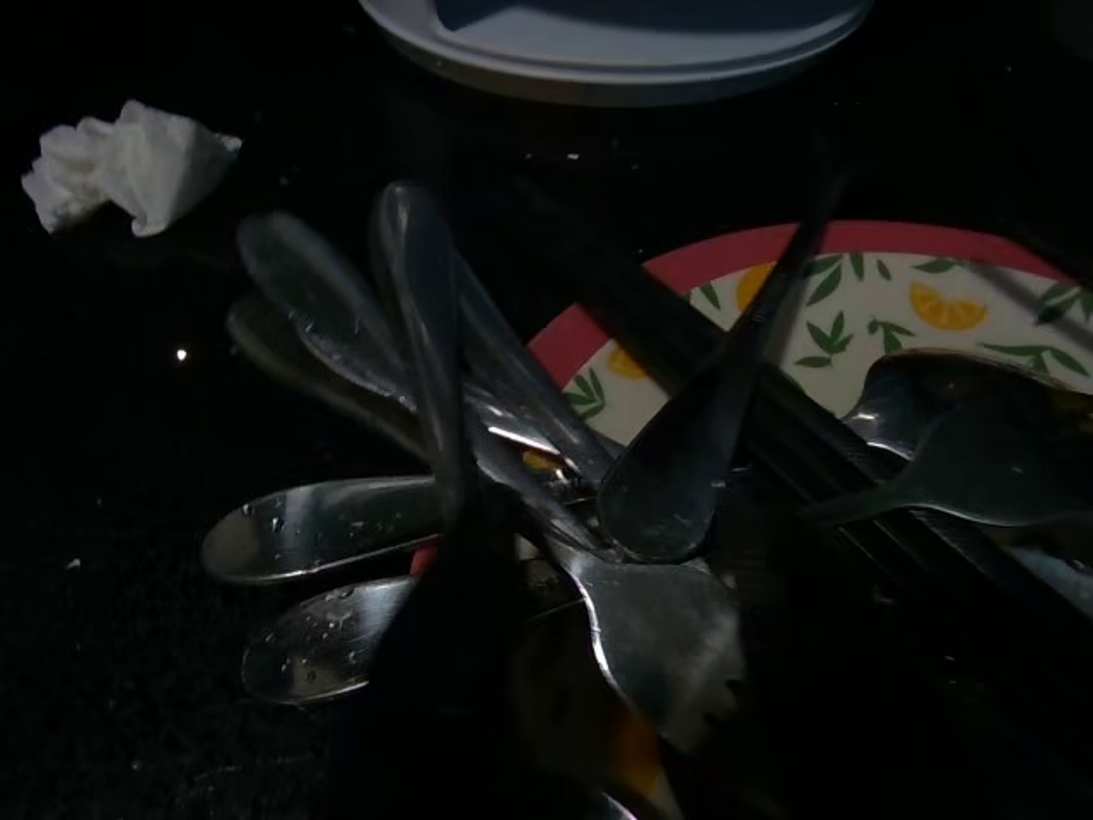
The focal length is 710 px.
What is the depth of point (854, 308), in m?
0.180
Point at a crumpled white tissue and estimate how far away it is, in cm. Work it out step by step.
Position in the image: (127, 161)
Endpoints: (34, 163), (225, 174)
Size in the image = √((225 − 34)² + (174 − 163)²) = 191 px
Real size ≈ 6.1 cm
Depth = focal length × real size / size in the image = 710 × 6.1 / 191 = 22.7 cm
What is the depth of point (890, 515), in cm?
11.2
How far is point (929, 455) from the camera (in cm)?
11.0
